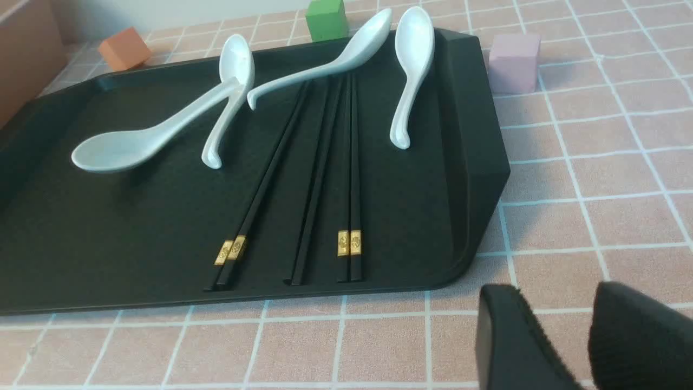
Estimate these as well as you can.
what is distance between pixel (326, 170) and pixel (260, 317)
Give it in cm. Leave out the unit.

12.8

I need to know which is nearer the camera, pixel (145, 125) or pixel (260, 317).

pixel (260, 317)

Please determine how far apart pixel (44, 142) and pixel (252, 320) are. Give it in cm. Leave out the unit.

31.7

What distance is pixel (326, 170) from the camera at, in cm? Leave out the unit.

37.2

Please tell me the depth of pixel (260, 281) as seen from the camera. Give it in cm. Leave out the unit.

30.8

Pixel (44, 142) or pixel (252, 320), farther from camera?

pixel (44, 142)

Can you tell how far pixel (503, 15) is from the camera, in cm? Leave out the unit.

49.2

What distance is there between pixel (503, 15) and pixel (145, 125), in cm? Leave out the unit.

36.7

